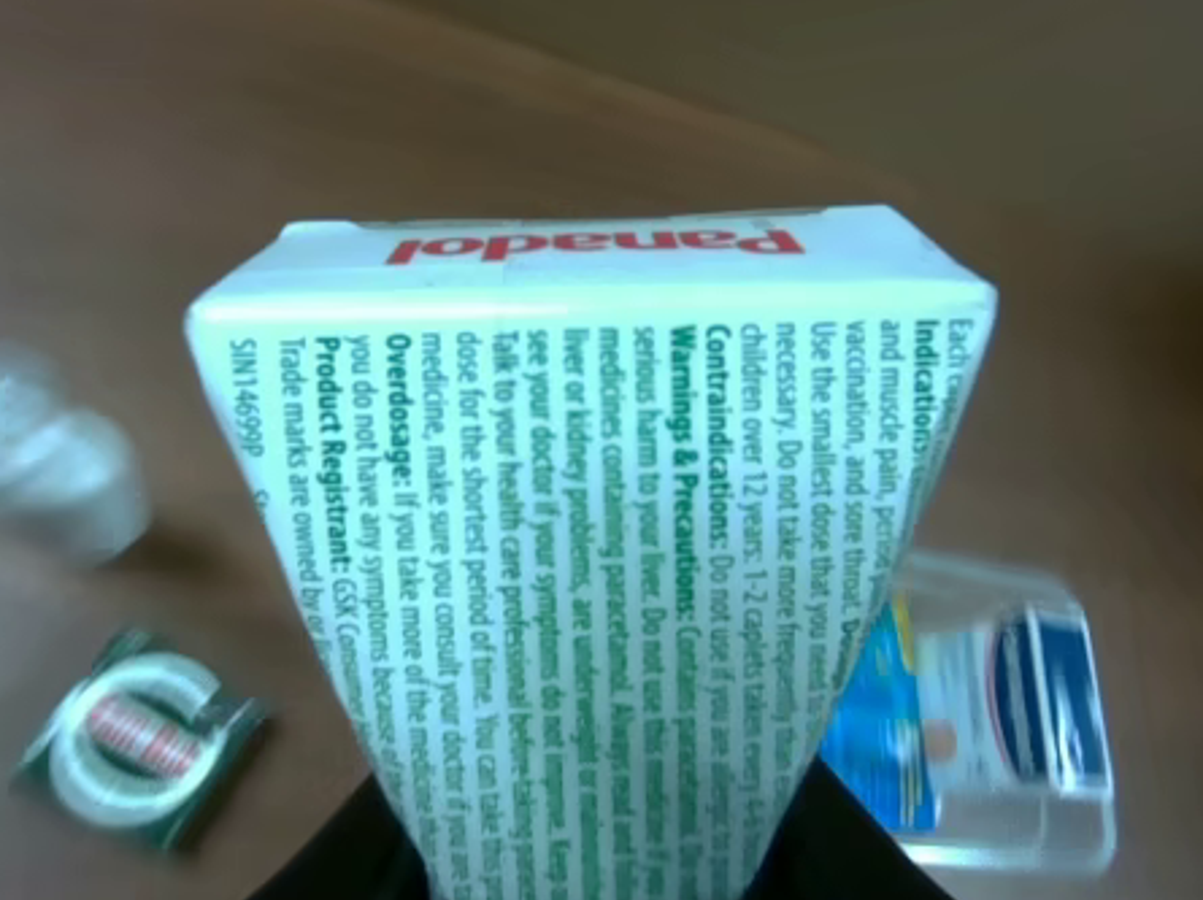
Q1. Tell me the x, y and z of the green square packet as seen from the camera, in centimetres, with x right, y down, z forward.
A1. (-18.0, 12.3, 32.7)

